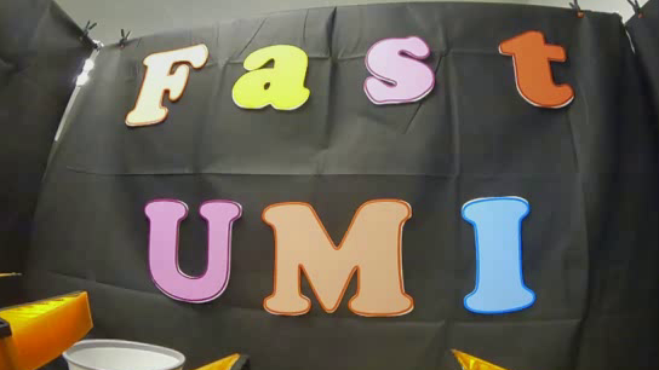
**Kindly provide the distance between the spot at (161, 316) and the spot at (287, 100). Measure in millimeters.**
589 millimeters

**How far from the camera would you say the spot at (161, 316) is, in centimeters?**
73.9 centimeters

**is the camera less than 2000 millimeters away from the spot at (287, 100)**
yep

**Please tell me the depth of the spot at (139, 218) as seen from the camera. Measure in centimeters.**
83.4 centimeters

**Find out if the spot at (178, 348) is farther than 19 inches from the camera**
yep

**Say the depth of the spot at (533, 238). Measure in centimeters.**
66.3 centimeters

